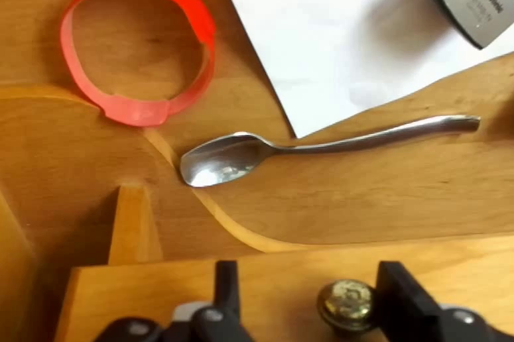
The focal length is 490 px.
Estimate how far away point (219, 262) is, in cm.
16.1
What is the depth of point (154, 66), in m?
0.300
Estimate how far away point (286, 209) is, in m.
0.395
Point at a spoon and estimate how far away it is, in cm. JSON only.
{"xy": [225, 160], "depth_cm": 34.5}
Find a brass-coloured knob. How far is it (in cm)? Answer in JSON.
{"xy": [345, 303], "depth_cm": 16.2}
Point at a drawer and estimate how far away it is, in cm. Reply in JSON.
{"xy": [491, 283], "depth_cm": 17.7}
